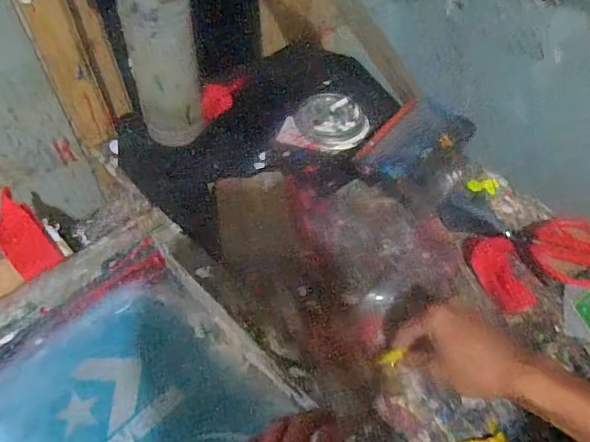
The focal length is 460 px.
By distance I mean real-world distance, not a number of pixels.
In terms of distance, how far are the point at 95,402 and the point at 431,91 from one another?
0.850 m

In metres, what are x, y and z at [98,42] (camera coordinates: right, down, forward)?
(-0.276, -0.253, 0.658)

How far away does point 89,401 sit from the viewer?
0.462m

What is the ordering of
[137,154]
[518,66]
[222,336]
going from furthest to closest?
[518,66] → [137,154] → [222,336]

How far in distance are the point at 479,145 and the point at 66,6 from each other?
812mm

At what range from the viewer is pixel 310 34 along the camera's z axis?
0.836 m

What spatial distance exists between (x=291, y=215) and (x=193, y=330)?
18.2cm

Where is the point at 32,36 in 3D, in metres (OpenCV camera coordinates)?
(-0.297, -0.210, 0.535)

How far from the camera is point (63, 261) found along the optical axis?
507 millimetres

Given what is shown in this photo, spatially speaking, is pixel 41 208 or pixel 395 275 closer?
pixel 395 275

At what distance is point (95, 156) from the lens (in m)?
0.656

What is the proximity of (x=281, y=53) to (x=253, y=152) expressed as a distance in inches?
7.98

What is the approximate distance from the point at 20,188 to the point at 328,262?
1.407 ft

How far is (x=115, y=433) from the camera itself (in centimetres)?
44.5

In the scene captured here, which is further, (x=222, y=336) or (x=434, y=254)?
(x=434, y=254)

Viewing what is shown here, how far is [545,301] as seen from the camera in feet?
1.674

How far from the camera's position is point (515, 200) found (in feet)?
1.989

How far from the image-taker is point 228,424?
444 mm

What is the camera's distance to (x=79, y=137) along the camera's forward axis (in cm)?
64.9

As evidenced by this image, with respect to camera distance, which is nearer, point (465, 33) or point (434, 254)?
point (434, 254)

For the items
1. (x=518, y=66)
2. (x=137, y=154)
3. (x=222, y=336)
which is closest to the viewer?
(x=222, y=336)

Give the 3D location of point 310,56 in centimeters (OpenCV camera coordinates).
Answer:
(2.8, -28.5, 78.3)

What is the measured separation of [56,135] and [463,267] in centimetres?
55.1
